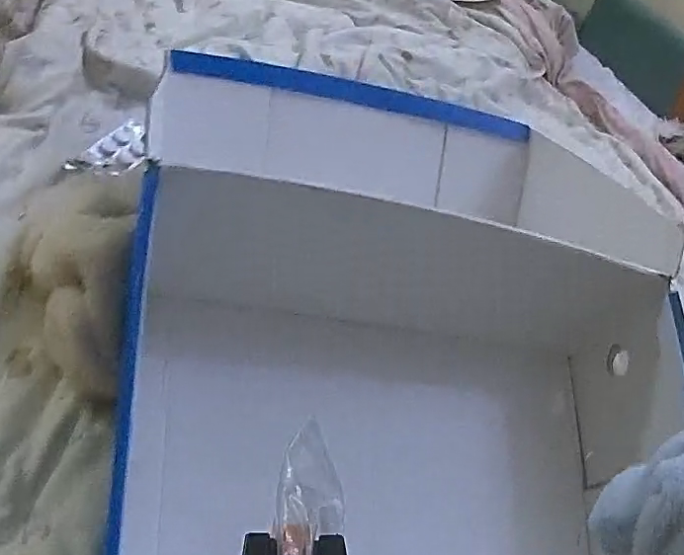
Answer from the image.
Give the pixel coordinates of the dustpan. I don't see any dustpan in this image.
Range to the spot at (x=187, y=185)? ~0.287 m
